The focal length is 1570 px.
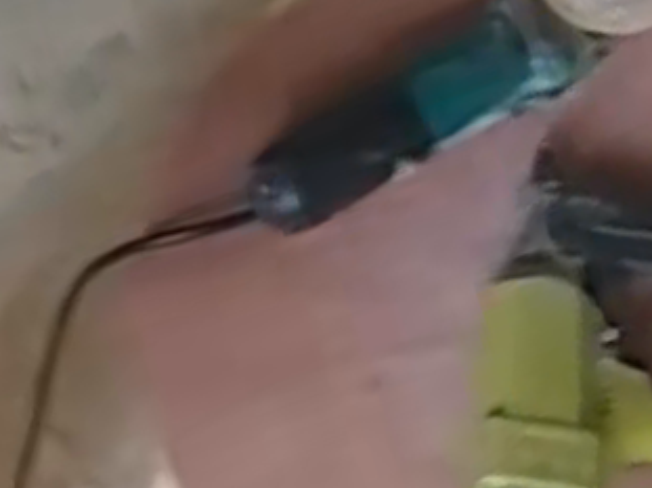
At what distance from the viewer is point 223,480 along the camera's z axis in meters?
0.939

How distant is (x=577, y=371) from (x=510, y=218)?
0.125 meters

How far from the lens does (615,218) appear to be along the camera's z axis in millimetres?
939

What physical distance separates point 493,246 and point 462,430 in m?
0.114

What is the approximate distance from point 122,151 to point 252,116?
35.1 centimetres

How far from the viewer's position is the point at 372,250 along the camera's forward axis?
3.187 ft

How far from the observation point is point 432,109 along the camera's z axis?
0.943m

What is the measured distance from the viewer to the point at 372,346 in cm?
95.5

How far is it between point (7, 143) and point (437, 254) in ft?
1.828

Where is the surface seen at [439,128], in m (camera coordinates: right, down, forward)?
(0.068, -0.069, 0.949)

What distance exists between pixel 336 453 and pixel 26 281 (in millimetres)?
448

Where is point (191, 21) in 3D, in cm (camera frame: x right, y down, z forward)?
(-12.7, -20.9, 148.8)

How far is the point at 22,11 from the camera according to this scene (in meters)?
1.468

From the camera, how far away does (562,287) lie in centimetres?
89.2

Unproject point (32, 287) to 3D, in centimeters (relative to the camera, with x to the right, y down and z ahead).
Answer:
(-24.3, 3.6, 129.6)

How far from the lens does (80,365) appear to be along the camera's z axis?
54.44 inches

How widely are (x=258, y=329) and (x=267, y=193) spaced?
92mm

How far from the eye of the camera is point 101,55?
4.862ft
